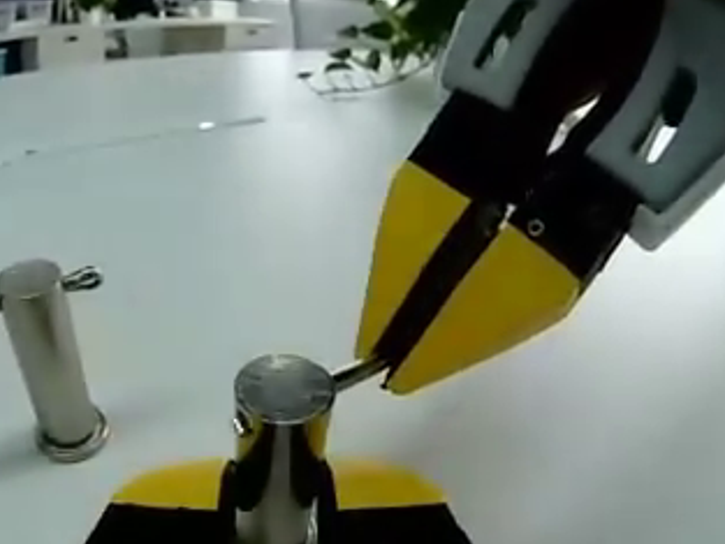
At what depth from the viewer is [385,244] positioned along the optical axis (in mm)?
117

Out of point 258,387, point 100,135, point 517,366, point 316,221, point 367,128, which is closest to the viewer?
point 258,387

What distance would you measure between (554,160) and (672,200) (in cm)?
2.9

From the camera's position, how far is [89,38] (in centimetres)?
223.5

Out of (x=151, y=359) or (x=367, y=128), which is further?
(x=367, y=128)

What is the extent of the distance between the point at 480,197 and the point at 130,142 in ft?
1.280

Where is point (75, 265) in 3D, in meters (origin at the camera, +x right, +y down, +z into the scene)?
(-0.147, -0.002, 0.223)

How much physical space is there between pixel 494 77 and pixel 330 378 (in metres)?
0.080

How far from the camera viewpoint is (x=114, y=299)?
205 millimetres

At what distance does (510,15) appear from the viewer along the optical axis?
11.2 cm

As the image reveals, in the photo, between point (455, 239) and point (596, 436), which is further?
point (596, 436)

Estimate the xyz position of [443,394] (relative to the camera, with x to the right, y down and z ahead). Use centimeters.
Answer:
(3.3, 4.8, 19.0)

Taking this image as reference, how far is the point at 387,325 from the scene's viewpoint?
114 millimetres

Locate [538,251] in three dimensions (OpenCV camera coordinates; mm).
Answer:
(38, -4, 100)

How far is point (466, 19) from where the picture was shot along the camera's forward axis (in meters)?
0.117

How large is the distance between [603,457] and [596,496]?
0.021 metres

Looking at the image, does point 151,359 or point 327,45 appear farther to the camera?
point 327,45

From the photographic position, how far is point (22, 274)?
10.6cm

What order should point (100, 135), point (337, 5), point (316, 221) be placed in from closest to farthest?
point (316, 221) < point (100, 135) < point (337, 5)

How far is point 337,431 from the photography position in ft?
0.542

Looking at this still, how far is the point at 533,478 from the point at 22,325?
0.169 metres

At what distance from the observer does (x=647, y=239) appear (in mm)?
99

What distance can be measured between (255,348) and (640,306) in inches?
9.18
